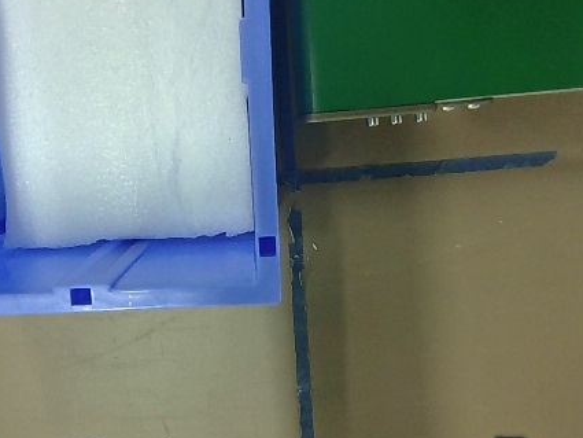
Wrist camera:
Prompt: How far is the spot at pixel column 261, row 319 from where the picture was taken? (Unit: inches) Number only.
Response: 18.3

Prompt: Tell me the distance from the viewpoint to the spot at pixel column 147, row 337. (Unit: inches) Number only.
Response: 18.2

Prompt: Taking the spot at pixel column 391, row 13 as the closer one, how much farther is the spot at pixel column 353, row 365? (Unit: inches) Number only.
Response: 4.2

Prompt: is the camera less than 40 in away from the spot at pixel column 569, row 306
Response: yes

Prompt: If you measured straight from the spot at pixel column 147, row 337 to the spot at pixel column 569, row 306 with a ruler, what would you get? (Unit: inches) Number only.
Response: 12.1

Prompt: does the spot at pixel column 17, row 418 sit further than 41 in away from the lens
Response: no

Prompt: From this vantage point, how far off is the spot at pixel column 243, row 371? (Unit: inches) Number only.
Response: 18.5

